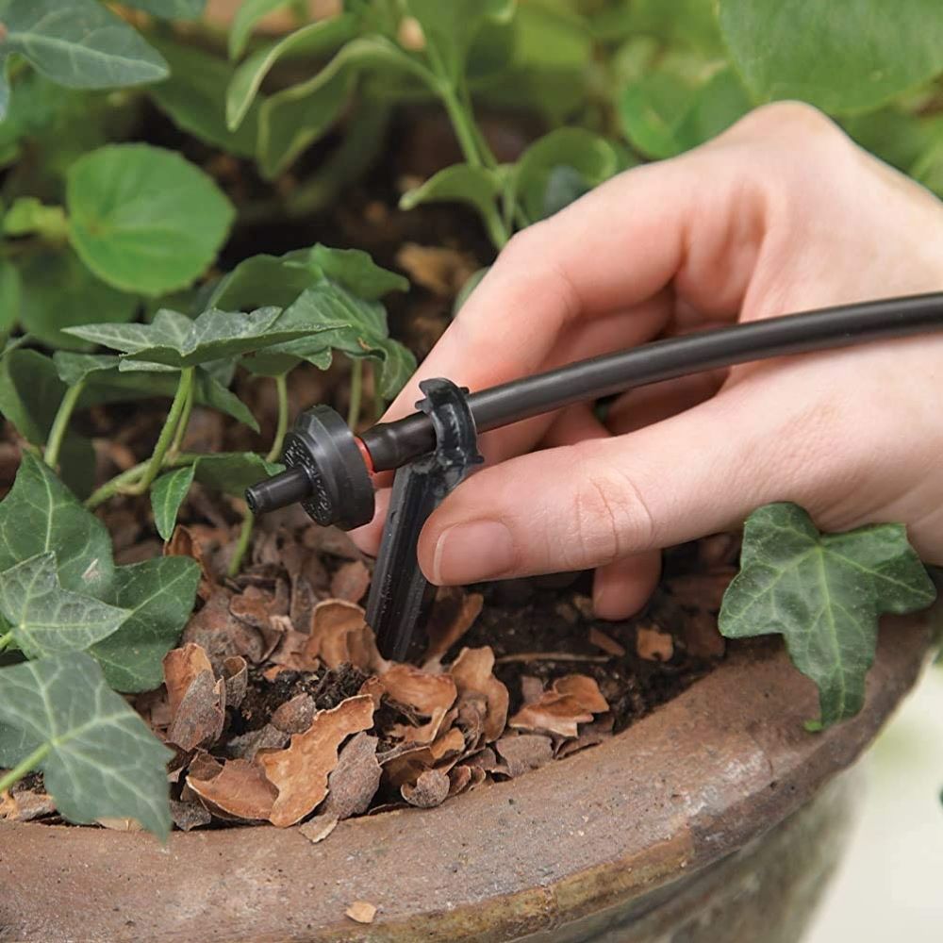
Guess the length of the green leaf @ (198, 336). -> 2 inches
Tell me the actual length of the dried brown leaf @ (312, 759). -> 1 inch
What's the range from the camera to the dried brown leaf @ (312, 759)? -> 13 inches
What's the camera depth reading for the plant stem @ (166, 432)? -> 14 inches
